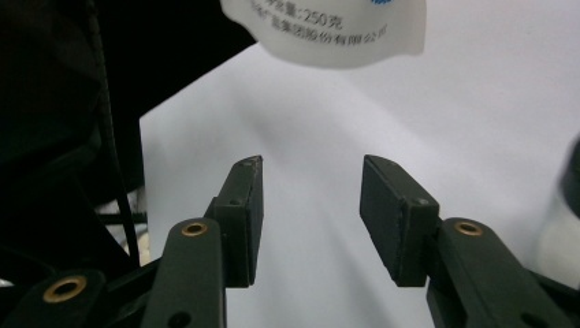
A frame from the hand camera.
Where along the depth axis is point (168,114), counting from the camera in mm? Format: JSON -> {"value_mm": 375}
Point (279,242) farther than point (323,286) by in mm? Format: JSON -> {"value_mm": 29}
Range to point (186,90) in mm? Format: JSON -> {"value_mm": 397}
